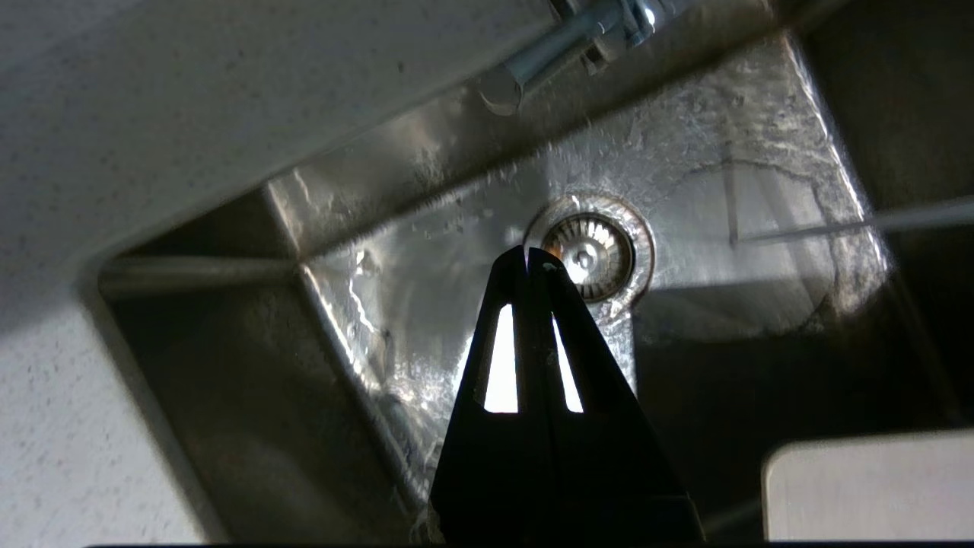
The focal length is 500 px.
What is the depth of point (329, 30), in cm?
19.9
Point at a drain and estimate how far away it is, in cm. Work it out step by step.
Location: (587, 229)
Edge pixels: (555, 201), (642, 292)
Span in the image = sqrt((642 - 555)^2 + (292 - 201)^2) = 126 px
True span ≈ 10.9 cm
Depth = focal length * true span / span in the image = 500 * 10.9 / 126 = 43.3 cm
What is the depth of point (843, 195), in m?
0.42
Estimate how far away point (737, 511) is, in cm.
43.3
